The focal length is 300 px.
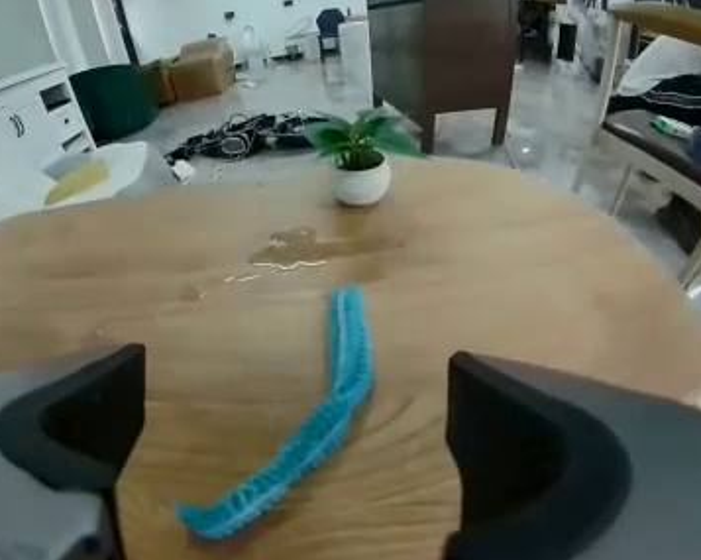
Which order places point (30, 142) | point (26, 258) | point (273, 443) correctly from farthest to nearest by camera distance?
point (30, 142)
point (26, 258)
point (273, 443)

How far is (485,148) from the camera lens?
133.5 cm

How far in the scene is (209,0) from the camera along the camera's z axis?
9.705 ft

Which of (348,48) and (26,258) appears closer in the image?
(26,258)

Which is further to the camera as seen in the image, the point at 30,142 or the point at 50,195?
the point at 30,142

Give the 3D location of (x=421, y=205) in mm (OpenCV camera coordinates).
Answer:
(69, -69, 276)

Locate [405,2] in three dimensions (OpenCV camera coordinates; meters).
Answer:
(0.290, -1.131, 0.907)

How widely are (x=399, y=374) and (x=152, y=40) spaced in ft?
17.294

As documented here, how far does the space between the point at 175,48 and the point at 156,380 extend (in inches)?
225.64

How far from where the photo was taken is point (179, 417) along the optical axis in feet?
0.493

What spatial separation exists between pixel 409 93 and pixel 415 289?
135.5 cm

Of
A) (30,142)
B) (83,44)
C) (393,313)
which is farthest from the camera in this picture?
(83,44)

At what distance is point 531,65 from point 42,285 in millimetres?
4765

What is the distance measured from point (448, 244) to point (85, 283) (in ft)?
1.082

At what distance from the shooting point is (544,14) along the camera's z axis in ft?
9.039

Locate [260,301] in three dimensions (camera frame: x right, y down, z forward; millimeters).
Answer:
(-64, 17, 207)

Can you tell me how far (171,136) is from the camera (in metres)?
1.777

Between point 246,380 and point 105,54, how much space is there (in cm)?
406.8

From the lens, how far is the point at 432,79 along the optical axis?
1033 millimetres

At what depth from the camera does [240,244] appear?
0.817 feet

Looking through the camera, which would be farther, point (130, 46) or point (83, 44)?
point (130, 46)

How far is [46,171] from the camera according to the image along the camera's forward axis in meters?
0.950

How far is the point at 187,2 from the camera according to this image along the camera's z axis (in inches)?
113.59
